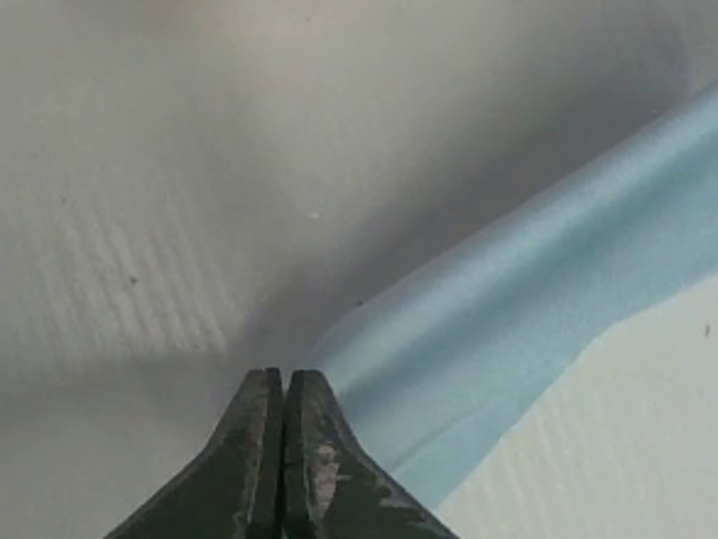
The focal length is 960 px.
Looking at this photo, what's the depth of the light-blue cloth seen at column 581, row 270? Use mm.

~173 millimeters

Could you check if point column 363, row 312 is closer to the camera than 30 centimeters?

Yes

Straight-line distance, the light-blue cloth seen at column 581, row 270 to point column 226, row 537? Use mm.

~106 millimeters

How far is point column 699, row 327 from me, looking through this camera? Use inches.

~9 inches

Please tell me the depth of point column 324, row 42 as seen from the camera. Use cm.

~17 centimeters

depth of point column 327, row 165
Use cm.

~17 centimeters

